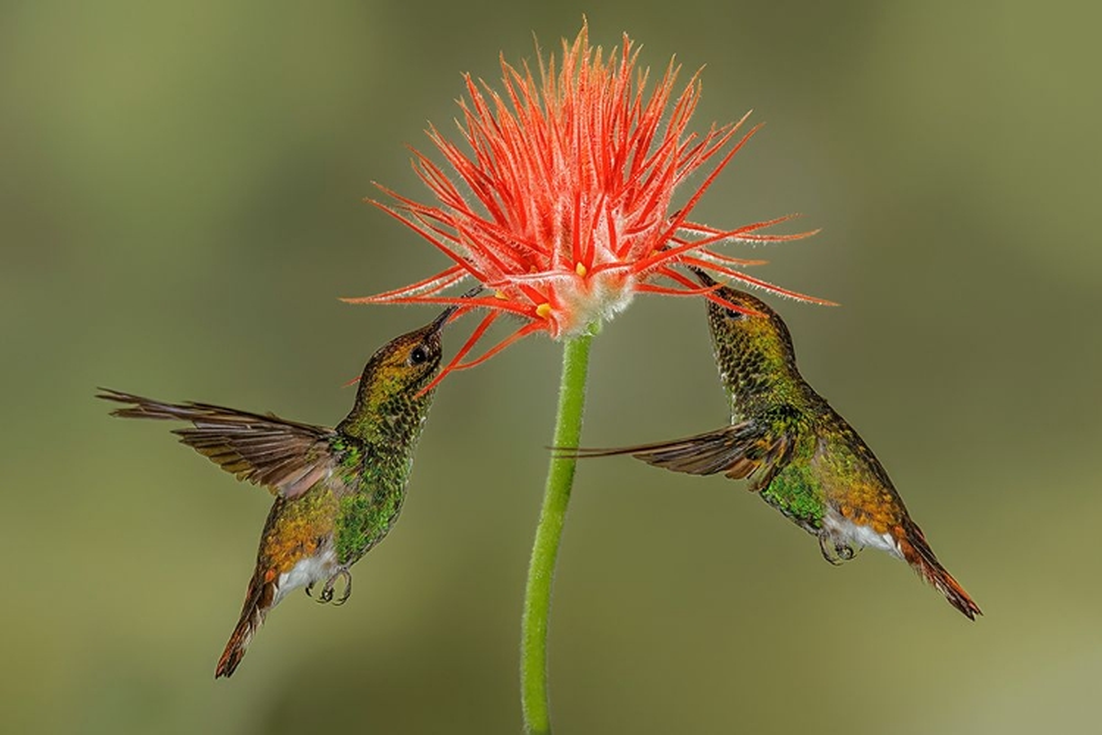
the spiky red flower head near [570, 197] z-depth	30.7 cm
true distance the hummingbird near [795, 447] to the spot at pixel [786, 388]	1.1 cm
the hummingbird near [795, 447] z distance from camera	32.5 cm
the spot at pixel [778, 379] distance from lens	32.5 cm
